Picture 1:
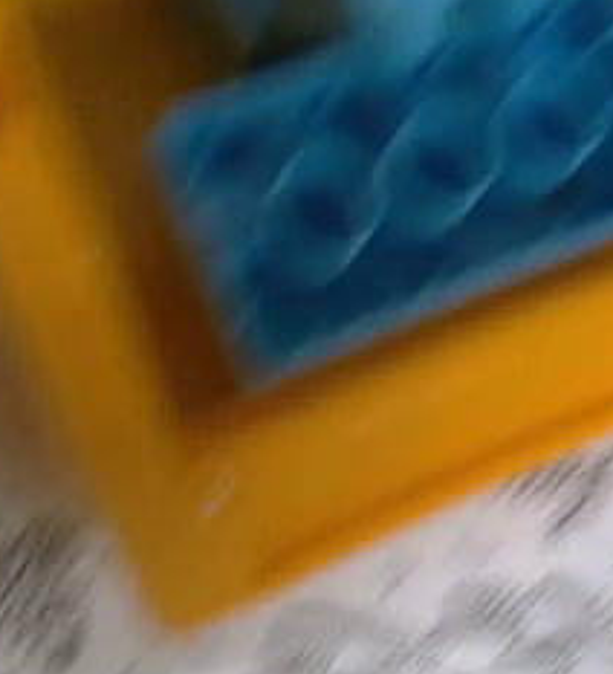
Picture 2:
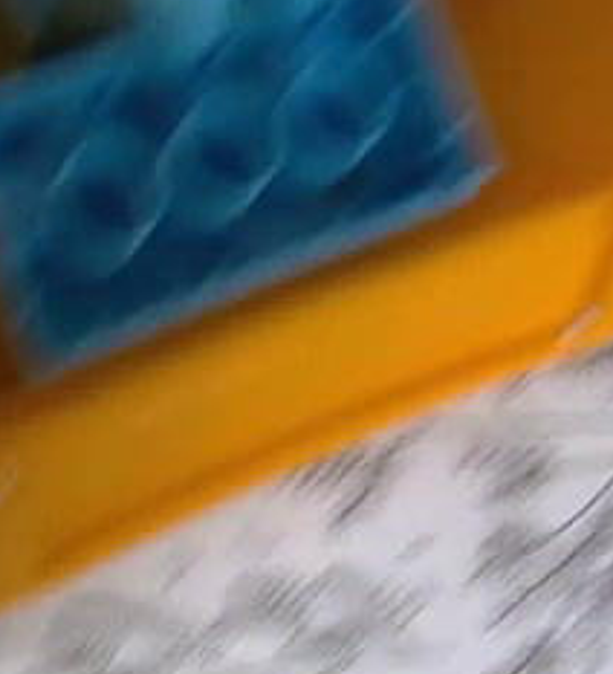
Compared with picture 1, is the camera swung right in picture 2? Yes
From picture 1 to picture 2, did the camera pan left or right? Right
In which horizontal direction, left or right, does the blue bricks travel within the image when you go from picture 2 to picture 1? Right
